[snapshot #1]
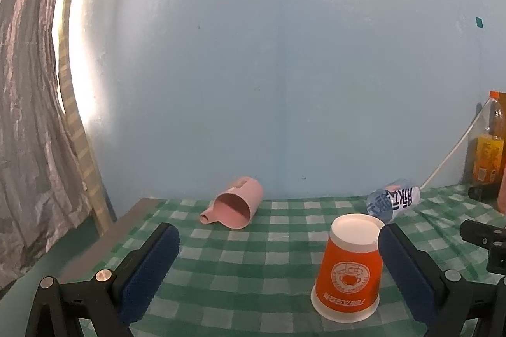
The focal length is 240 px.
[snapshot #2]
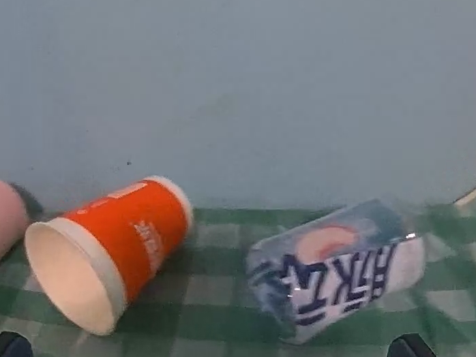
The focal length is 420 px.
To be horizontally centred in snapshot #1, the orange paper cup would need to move left.
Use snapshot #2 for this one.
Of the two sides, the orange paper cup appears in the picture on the left.
